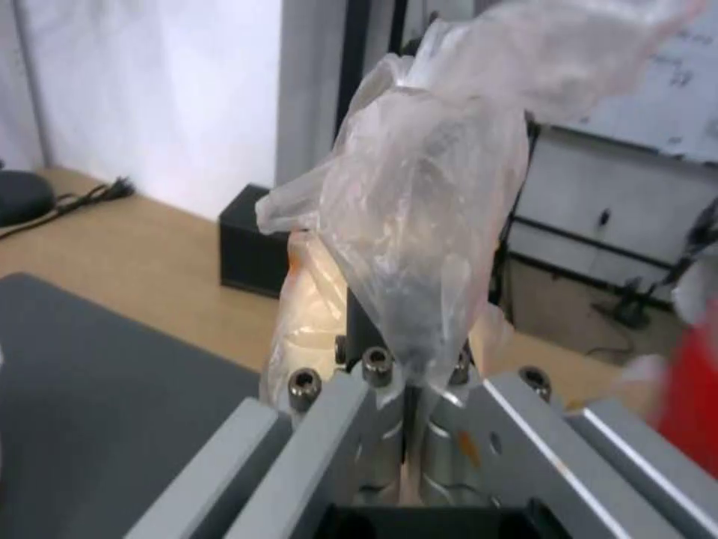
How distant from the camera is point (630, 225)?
2.723 m

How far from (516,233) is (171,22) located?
9.135 feet

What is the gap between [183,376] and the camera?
47.0cm

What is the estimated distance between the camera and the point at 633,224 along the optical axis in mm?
2719

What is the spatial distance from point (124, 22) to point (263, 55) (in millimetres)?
282

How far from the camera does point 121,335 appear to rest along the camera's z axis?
0.495m

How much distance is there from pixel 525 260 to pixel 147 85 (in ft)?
9.462

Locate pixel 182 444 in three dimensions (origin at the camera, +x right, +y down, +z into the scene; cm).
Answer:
(-19.8, 14.5, 40.6)

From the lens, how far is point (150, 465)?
384 millimetres

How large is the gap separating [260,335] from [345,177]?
0.461 metres

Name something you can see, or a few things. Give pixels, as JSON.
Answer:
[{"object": "clear bag", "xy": [425, 203]}]

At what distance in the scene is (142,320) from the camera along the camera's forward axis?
1.719ft

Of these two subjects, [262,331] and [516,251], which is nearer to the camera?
[262,331]

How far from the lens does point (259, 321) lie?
0.569 meters

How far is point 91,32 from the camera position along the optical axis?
689mm

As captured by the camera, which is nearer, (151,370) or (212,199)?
(151,370)

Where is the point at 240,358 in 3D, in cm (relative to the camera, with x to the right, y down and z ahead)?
(-16.8, 9.2, 51.0)

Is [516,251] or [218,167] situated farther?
[516,251]
